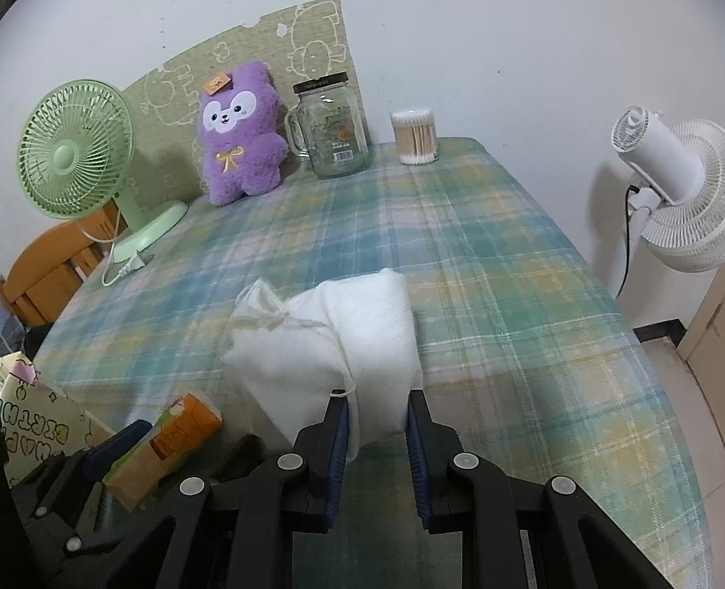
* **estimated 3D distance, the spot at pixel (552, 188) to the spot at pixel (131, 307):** 27 in
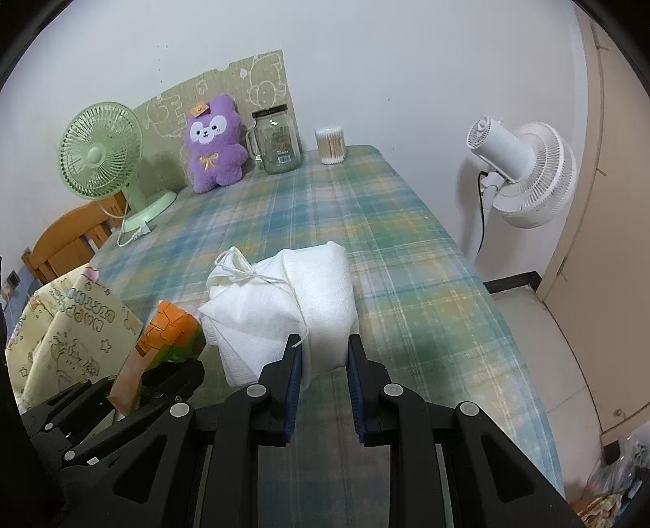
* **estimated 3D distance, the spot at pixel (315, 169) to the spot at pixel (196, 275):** 12 in
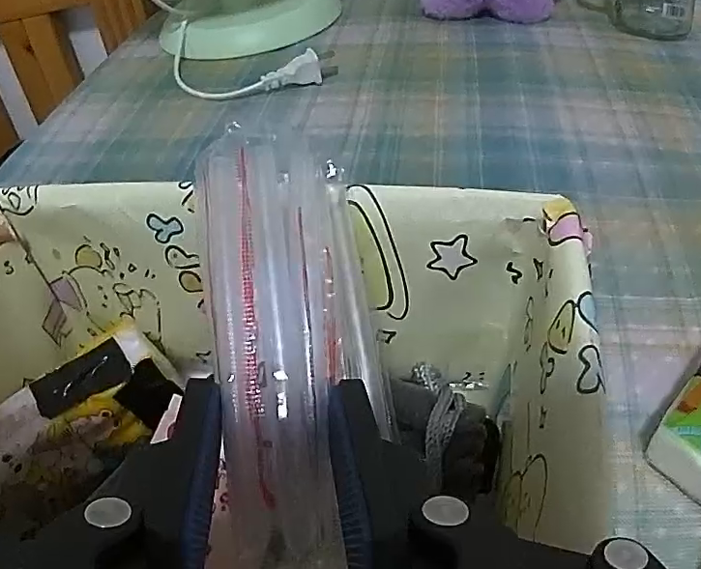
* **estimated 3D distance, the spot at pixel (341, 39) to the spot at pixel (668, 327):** 14 in
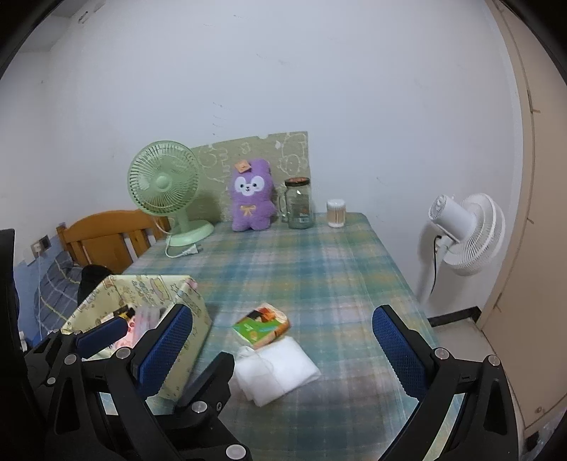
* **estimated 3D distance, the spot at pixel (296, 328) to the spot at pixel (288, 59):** 28 in
